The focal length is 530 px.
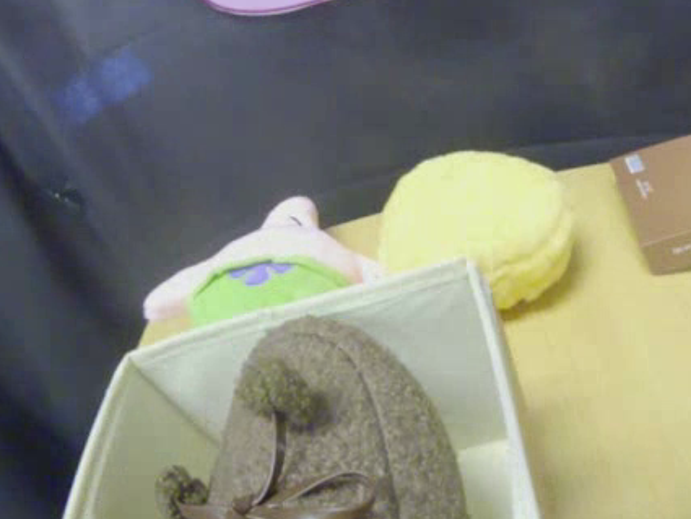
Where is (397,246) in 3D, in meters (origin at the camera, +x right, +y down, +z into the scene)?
(0.040, -0.012, 0.420)

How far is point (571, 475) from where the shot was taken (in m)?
0.287

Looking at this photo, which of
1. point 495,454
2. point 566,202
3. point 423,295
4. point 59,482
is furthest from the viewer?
point 59,482

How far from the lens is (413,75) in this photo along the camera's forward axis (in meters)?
0.665

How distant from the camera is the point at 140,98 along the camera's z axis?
68.2 cm

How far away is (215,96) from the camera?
68.8 cm

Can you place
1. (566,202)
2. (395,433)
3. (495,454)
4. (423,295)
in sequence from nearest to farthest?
(395,433) < (423,295) < (495,454) < (566,202)

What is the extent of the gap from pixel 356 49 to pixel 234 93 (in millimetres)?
168

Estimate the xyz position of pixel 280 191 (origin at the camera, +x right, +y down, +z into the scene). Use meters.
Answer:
(-0.095, -0.116, 0.765)

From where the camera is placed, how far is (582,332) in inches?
14.82

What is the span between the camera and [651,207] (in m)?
0.420

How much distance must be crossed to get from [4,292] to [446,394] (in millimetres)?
659

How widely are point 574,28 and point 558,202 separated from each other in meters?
0.380

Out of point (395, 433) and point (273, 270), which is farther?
point (273, 270)

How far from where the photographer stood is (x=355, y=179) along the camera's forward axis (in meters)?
0.754

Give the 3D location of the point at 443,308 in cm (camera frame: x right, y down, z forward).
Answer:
(4.4, 2.5, 23.6)

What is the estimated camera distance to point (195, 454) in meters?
0.284

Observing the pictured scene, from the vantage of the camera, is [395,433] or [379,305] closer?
[395,433]

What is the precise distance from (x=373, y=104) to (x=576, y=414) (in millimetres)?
529

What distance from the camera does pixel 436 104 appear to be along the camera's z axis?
68.6 cm

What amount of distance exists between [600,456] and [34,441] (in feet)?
2.414

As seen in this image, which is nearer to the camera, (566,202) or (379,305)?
(379,305)

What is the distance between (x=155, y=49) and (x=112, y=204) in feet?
0.880
